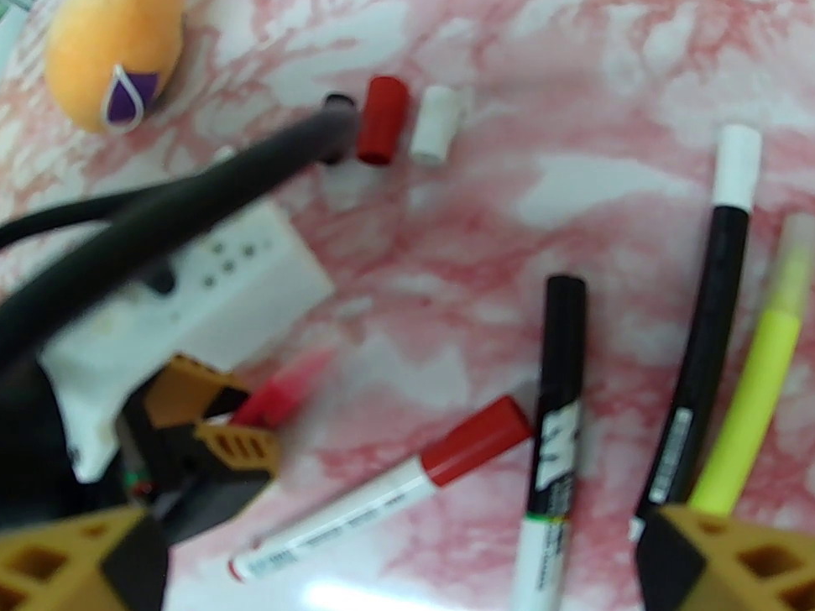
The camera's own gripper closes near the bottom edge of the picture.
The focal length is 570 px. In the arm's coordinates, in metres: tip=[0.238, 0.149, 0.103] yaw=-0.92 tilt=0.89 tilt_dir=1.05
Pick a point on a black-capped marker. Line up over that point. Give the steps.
Black-capped marker: pixel (551, 465)
Going straight down, the gripper lands at: (529, 511)
Gap right in the picture ~ 0.008 m
Gap up in the picture ~ 0.015 m
Picture right, in the arm's axes = (cos(yaw), sin(yaw)) = (cos(-0.92), sin(-0.92)) = (0.606, -0.796)
Picture up, in the arm's axes = (-sin(yaw), cos(yaw)) = (0.796, 0.606)
Move = gap right * picture right + gap up * picture up = 0.008 * (0.606, -0.796) + 0.015 * (0.796, 0.606) = (0.017, 0.003) m
Goal = tip + move = (0.238, 0.149) + (0.017, 0.003) = (0.255, 0.152) m
Length of the move = sqrt(0.017**2 + 0.003**2) = 0.017 m
Already lined up (within 0.02 m)? 0.017 < 0.02, so yes
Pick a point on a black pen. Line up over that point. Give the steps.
Black pen: pixel (709, 347)
Going straight down, the gripper lands at: (529, 511)
Gap right in the picture ~ 0.062 m
Gap up in the picture ~ 0.047 m
Picture right, in the arm's axes = (cos(yaw), sin(yaw)) = (cos(-0.92), sin(-0.92)) = (0.606, -0.796)
Picture up, in the arm's axes = (-sin(yaw), cos(yaw)) = (0.796, 0.606)
Move = gap right * picture right + gap up * picture up = 0.062 * (0.606, -0.796) + 0.047 * (0.796, 0.606) = (0.075, -0.021) m
Goal = tip + move = (0.238, 0.149) + (0.075, -0.021) = (0.313, 0.128) m
Length of the move = sqrt(0.075**2 + (-0.021)**2) = 0.078 m
Already lined up (within 0.02 m)? 0.078 >= 0.02, so no
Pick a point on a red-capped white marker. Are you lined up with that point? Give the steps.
Red-capped white marker: pixel (401, 487)
Going straight down, the gripper lands at: (529, 511)
Gap right in the picture ~ -0.046 m
Gap up in the picture ~ 0.010 m
Picture right, in the arm's axes = (cos(yaw), sin(yaw)) = (cos(-0.92), sin(-0.92)) = (0.606, -0.796)
Picture up, in the arm's axes = (-sin(yaw), cos(yaw)) = (0.796, 0.606)
Move = gap right * picture right + gap up * picture up = -0.046 * (0.606, -0.796) + 0.010 * (0.796, 0.606) = (-0.020, 0.043) m
Goal = tip + move = (0.238, 0.149) + (-0.020, 0.043) = (0.218, 0.192) m
Length of the move = sqrt((-0.020)**2 + 0.043**2) = 0.047 m
Lined up (within 0.02 m)? 0.047 >= 0.02, so no
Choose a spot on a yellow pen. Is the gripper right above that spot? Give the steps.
Yellow pen: pixel (763, 379)
Going straight down, the gripper lands at: (529, 511)
Gap right in the picture ~ 0.079 m
Gap up in the picture ~ 0.034 m
Picture right, in the arm's axes = (cos(yaw), sin(yaw)) = (cos(-0.92), sin(-0.92)) = (0.606, -0.796)
Picture up, in the arm's axes = (-sin(yaw), cos(yaw)) = (0.796, 0.606)
Move = gap right * picture right + gap up * picture up = 0.079 * (0.606, -0.796) + 0.034 * (0.796, 0.606) = (0.075, -0.042) m
Goal = tip + move = (0.238, 0.149) + (0.075, -0.042) = (0.313, 0.107) m
Length of the move = sqrt(0.075**2 + (-0.042)**2) = 0.086 m
Lined up (within 0.02 m)? 0.086 >= 0.02, so no
